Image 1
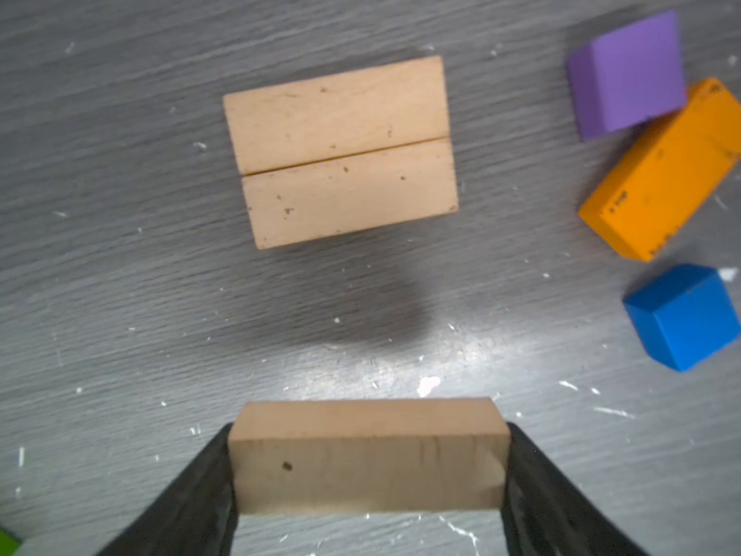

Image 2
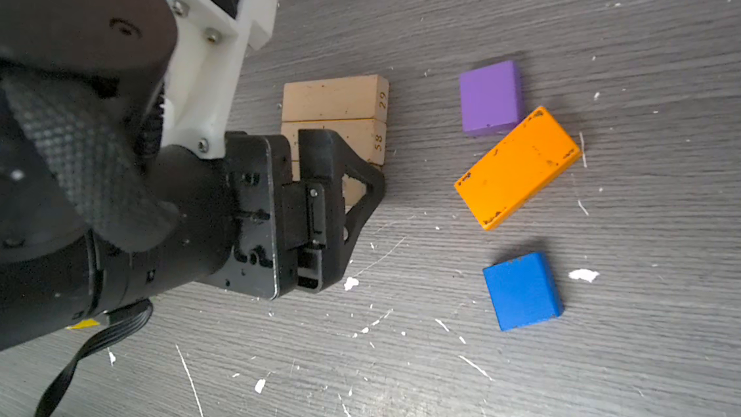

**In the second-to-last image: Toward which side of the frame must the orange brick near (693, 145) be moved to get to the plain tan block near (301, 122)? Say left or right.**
Left.

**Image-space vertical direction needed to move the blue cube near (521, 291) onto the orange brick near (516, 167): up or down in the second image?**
Up.

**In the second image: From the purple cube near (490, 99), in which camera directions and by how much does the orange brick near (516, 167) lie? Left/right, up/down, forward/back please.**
Right: 11mm, down: 33mm, back: 8mm.

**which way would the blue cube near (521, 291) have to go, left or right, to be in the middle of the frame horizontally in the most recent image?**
Left.

